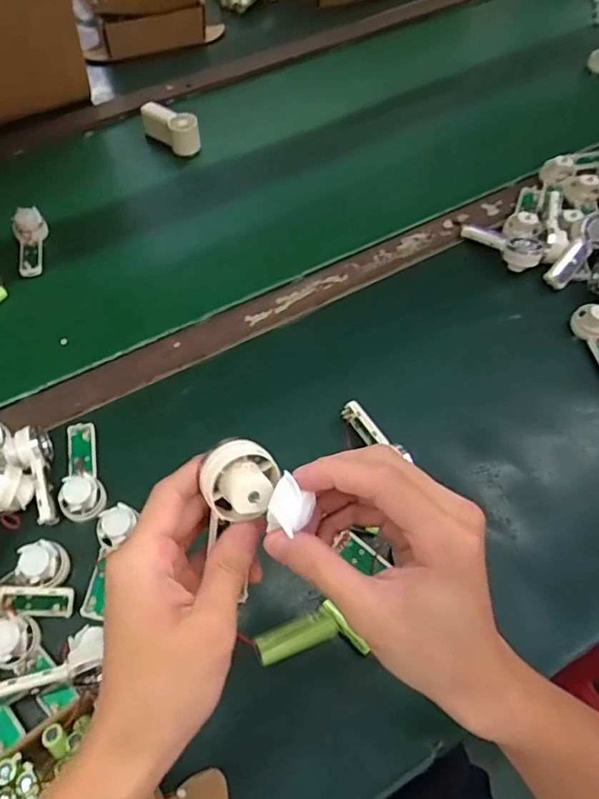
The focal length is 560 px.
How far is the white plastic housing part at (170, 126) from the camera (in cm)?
77.8
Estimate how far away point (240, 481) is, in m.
0.273
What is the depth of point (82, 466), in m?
0.499
